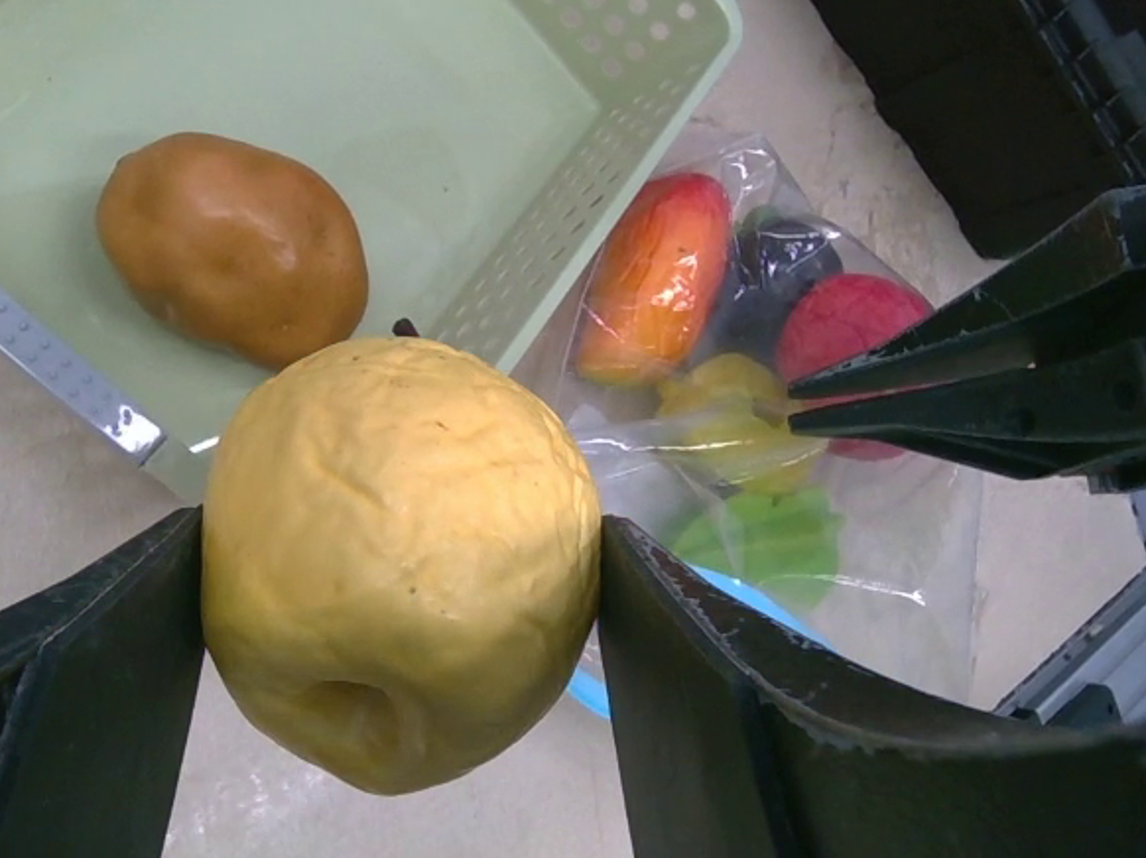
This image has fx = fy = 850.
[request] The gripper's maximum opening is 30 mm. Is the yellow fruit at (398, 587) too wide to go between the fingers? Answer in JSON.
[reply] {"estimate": true}
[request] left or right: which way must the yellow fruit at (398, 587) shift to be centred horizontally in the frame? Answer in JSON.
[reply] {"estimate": "right"}
